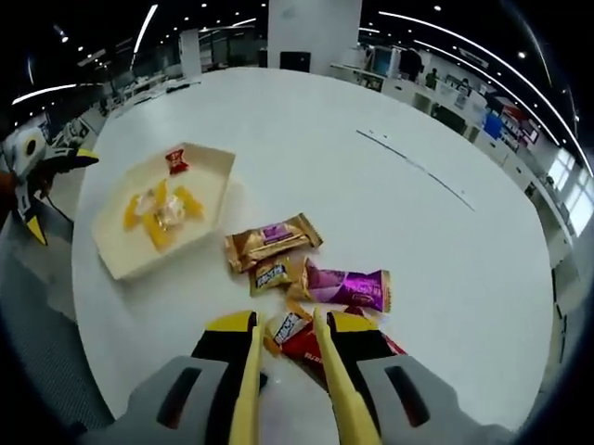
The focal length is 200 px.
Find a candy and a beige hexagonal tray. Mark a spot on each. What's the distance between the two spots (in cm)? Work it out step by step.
Candy: at (252, 246), depth ≈ 16.2 cm
Beige hexagonal tray: at (128, 254), depth ≈ 16.0 cm
Gap in the image plane ≈ 15.2 cm
Depth gap = 16.2 - 16.0 = 0.2 cm
Distance = √(gap in the image plane² + depth gap²) = √(15.2² + 0.2²) = 15.2 cm
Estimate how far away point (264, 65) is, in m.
2.47
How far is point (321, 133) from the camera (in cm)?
34.7
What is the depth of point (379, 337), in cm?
7.2
